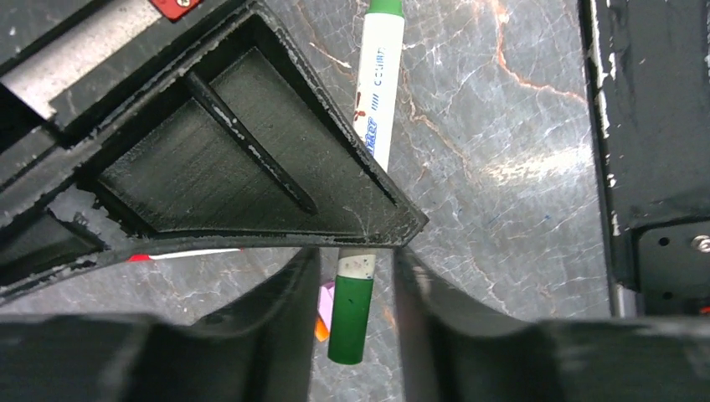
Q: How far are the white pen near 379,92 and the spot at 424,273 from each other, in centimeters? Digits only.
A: 5.7
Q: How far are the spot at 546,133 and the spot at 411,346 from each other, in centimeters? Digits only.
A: 20.4
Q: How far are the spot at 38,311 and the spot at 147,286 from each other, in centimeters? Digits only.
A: 14.3
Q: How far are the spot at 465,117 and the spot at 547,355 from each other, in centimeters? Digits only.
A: 23.4
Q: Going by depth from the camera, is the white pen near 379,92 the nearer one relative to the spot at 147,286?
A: yes
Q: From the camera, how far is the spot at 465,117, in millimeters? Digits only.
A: 249
